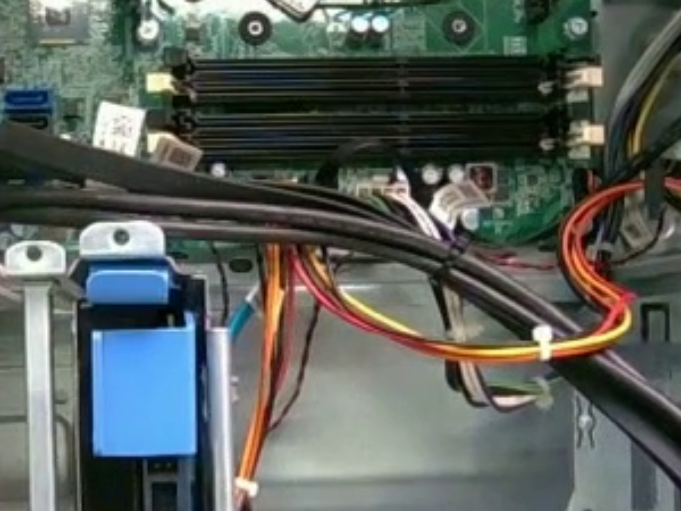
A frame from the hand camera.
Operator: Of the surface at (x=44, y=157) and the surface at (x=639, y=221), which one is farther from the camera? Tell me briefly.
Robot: The surface at (x=639, y=221) sits farther back.
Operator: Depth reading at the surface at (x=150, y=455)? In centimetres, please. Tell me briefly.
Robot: Close to 17.7 centimetres.
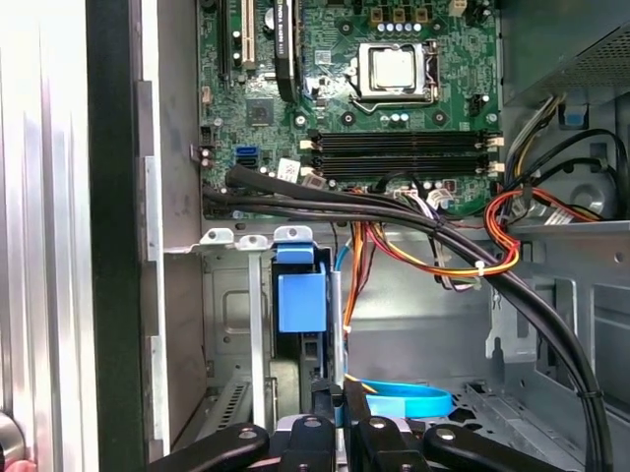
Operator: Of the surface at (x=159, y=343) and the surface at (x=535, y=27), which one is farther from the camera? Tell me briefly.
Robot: The surface at (x=535, y=27) sits farther back.
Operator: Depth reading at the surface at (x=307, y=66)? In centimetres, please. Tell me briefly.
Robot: Close to 31.5 centimetres.
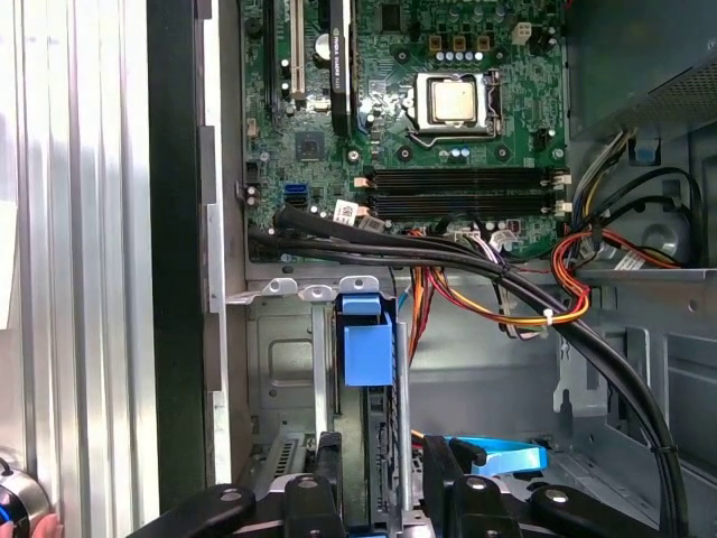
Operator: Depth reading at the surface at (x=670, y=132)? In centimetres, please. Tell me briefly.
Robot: Close to 33.5 centimetres.
